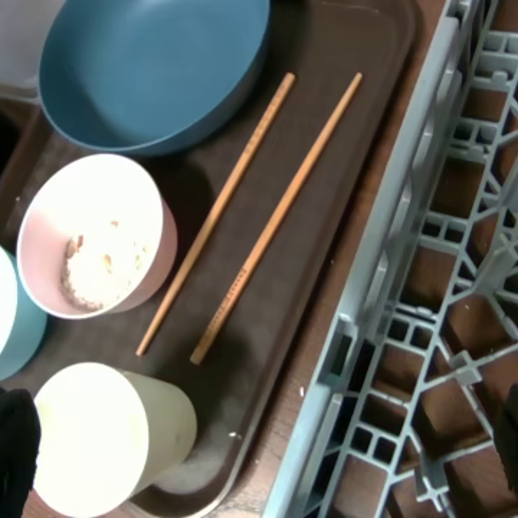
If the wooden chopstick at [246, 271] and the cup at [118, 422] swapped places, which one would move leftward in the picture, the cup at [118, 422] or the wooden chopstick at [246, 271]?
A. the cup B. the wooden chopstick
B
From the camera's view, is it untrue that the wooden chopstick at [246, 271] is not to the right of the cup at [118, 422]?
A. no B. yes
B
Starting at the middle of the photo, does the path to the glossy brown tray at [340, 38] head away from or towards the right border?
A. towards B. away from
A
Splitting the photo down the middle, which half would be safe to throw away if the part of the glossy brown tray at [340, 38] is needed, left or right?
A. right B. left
B
